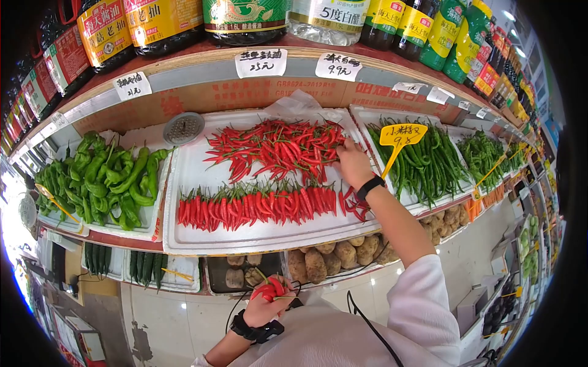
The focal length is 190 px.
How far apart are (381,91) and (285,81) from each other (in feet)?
1.256

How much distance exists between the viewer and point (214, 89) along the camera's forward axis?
0.531 meters

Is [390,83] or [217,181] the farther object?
[217,181]

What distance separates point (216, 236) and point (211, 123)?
1.210 ft

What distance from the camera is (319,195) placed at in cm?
45.5

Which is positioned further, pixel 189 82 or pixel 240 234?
pixel 240 234

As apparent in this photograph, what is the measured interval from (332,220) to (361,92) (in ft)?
1.550

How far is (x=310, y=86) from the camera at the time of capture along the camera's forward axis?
22.65 inches

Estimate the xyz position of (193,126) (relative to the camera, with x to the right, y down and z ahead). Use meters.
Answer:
(-0.289, -0.149, 0.534)

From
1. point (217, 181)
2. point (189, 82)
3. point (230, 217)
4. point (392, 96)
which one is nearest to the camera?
point (189, 82)

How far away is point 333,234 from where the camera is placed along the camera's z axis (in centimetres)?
40.9

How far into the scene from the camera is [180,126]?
1.735 feet

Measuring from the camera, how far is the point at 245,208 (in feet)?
1.391

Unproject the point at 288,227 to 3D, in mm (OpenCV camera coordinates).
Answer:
(11, 129, 434)

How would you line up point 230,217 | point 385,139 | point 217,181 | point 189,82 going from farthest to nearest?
point 217,181
point 230,217
point 385,139
point 189,82

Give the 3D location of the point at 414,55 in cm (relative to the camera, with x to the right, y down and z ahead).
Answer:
(23.2, -20.9, 22.3)

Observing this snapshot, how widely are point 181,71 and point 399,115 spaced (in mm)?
827

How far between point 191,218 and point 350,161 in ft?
1.312

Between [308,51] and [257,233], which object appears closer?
[308,51]

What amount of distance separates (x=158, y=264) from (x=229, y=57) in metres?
0.809

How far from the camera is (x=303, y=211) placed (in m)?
0.448

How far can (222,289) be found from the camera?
65.7cm

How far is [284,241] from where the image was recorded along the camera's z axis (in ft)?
1.299
